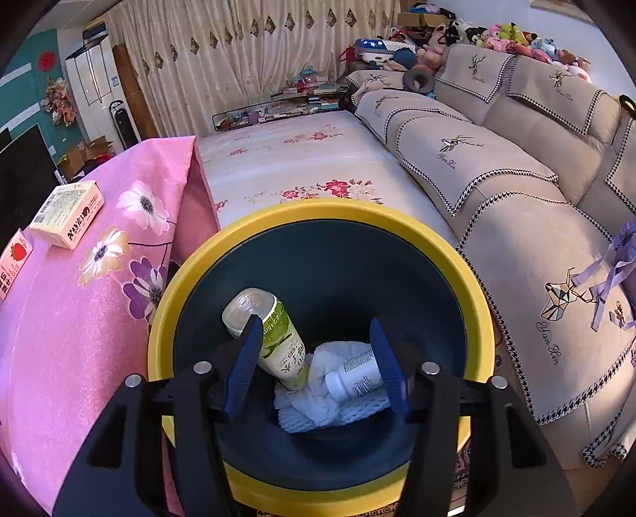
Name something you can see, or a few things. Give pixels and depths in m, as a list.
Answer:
- white crumpled wad (318, 398): 0.233 m
- flowered bed cover (302, 159): 1.288 m
- yellow-rimmed dark bin (318, 208): 0.206 m
- green-labelled bottle (274, 330): 0.204 m
- beige sofa (517, 199): 0.495 m
- small white bottle (356, 378): 0.234 m

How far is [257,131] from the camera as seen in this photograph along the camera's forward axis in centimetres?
174.1

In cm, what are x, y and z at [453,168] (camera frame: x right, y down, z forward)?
(45.5, -30.3, 67.7)

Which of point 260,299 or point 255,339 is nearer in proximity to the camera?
point 255,339

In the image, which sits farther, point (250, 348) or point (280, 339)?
point (280, 339)

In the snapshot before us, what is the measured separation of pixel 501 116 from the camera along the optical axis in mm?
813

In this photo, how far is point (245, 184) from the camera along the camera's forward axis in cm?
117.7

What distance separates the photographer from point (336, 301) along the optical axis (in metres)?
0.262

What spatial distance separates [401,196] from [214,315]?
0.943 m

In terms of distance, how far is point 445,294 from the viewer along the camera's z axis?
158mm

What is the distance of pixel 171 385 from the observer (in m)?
0.067

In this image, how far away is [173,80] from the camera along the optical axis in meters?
1.675

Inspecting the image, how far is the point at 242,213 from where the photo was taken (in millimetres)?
1005

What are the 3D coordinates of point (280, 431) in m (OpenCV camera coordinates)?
(-0.040, 0.195, 0.227)

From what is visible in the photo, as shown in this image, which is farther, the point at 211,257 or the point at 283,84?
the point at 283,84

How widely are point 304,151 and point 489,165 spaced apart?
1037 mm

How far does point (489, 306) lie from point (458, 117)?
3.592 feet

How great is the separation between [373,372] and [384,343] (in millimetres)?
165
